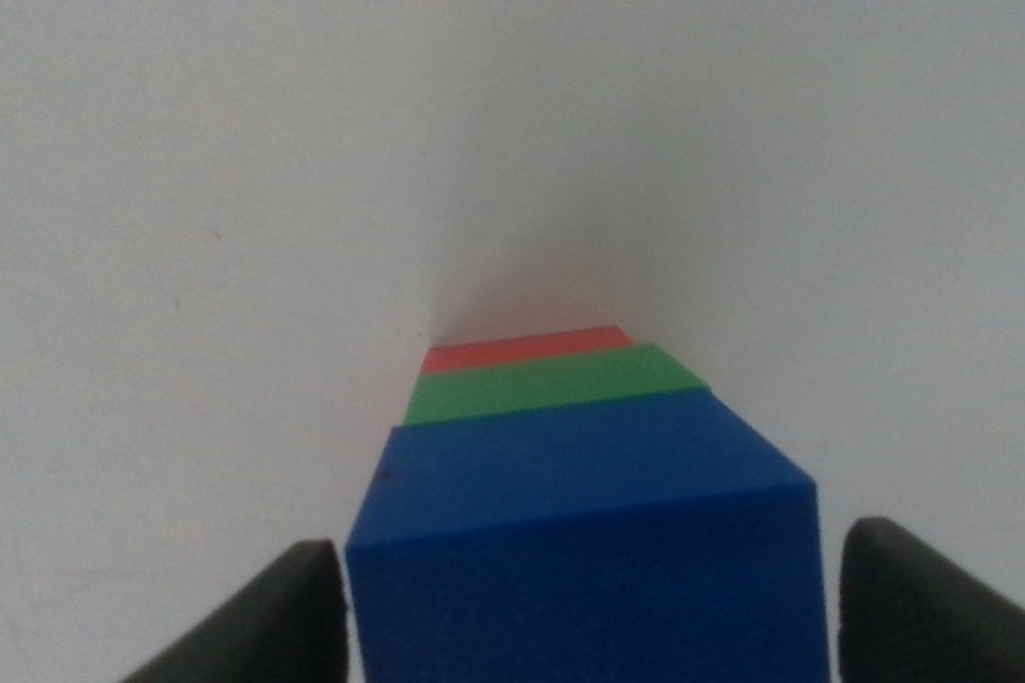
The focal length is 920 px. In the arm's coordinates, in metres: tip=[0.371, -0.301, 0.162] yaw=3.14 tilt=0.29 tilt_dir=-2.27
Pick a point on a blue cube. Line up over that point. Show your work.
Blue cube: at (586, 570)
Going straight down, the gripper lands at: (593, 584)
Error right in the picture ≈ -0.001 m
Error up in the picture ≈ 0.002 m
Picture right, in the arm's axes = (cos(yaw), sin(yaw)) = (cos(3.14), sin(3.14)) = (-1.000, 0.002)
Picture up, in the arm's axes = (-sin(yaw), cos(yaw)) = (-0.002, -1.000)
Move = error right × picture right + error up × picture up = -0.001 × (-1.000, 0.002) + 0.002 × (-0.002, -1.000) = (0.001, -0.002) m
New position = tip + move = (0.371, -0.301) + (0.001, -0.002) = (0.372, -0.303) m
Distance to move = √(0.001² + (-0.002)²) = 0.002 m
Lined up before the move (within 0.02 m)? 0.002 < 0.02, so yes
